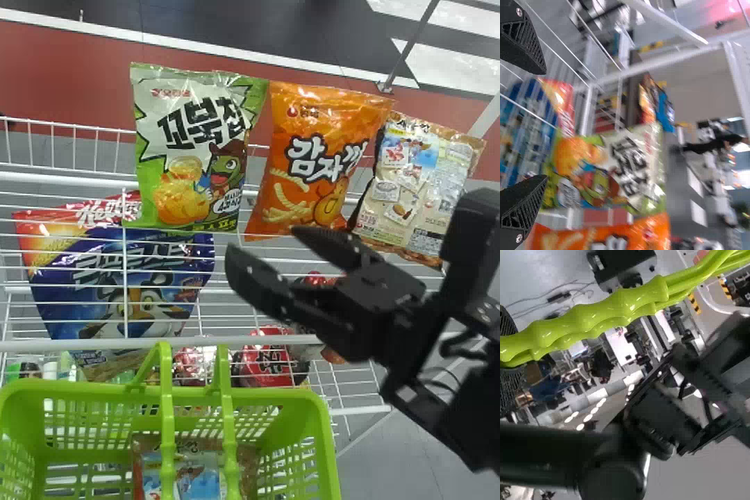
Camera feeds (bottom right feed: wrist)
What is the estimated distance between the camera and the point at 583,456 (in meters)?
0.341

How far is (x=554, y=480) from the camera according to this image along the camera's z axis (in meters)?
0.348

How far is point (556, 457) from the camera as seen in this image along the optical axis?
0.349 m

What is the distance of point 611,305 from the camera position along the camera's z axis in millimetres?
151

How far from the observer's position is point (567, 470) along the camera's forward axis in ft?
1.127

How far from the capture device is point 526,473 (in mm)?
352
